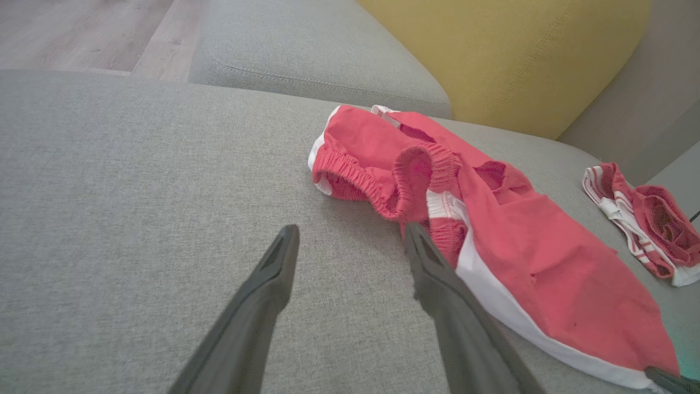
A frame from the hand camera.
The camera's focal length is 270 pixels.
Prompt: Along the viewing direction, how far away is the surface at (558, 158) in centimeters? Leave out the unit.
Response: 45.2

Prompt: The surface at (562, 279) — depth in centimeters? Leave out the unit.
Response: 20.8

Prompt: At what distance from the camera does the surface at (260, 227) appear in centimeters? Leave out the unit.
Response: 18.4

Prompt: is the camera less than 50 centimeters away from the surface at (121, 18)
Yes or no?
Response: no

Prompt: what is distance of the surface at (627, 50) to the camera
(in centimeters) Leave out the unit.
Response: 54.0

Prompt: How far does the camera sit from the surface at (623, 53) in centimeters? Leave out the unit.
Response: 54.0

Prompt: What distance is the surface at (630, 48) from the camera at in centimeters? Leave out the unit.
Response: 54.0

